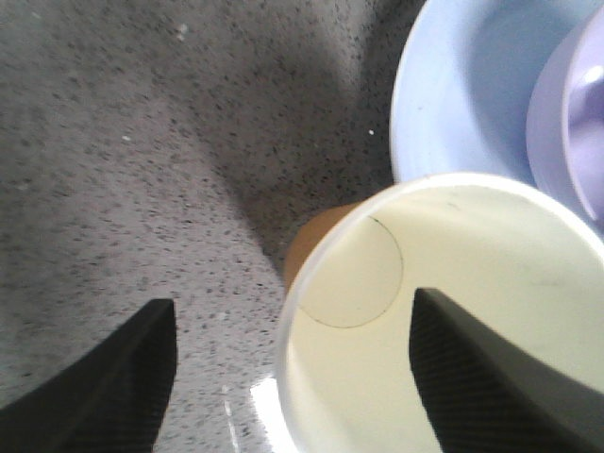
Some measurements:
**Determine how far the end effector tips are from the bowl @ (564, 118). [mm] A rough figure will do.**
147

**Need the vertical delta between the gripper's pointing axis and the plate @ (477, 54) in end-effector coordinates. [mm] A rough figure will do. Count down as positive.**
-56

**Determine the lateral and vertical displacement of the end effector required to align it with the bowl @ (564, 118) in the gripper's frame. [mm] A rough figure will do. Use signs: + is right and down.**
111, -35

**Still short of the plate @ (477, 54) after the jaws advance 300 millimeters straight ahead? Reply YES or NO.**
NO.

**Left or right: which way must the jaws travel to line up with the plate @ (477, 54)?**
right

